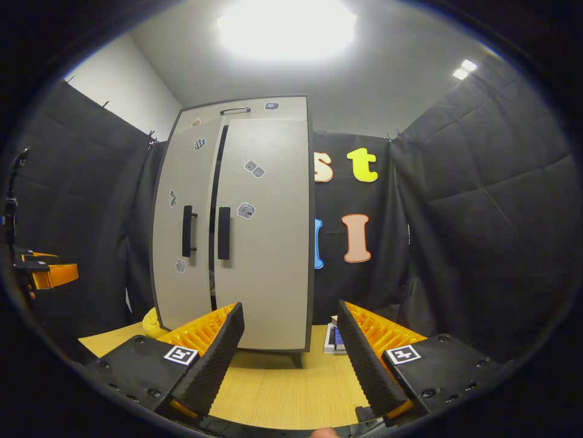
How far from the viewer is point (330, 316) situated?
3.270 ft

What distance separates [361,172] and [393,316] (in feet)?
3.464

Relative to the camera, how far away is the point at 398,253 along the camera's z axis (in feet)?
3.293

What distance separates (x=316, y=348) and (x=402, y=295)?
25.81 inches

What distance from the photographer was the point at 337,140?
1.187 m

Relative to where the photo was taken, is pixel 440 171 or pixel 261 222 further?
pixel 440 171

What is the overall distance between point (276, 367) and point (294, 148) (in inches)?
31.21

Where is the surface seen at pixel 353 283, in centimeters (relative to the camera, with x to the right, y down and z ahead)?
(35.9, 42.1, 103.1)

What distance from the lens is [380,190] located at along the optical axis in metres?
1.117

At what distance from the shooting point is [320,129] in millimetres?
1241

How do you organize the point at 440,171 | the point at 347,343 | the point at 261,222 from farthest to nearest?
1. the point at 440,171
2. the point at 261,222
3. the point at 347,343

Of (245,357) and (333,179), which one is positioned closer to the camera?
(245,357)

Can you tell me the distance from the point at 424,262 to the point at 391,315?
1.480 feet

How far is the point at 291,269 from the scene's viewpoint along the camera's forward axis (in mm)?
486

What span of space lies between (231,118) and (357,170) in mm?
853

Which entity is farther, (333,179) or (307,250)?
(333,179)

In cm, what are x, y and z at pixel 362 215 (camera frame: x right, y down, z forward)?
(42.3, -2.8, 109.5)

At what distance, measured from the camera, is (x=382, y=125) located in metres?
1.196

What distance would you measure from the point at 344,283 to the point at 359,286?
0.098 meters

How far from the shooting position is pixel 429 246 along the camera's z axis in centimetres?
77.2

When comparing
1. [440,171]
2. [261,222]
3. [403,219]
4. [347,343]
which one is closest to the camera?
[347,343]

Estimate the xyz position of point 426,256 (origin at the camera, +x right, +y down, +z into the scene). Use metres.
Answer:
(0.685, 0.210, 0.792)

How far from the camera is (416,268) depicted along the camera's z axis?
91.0 cm
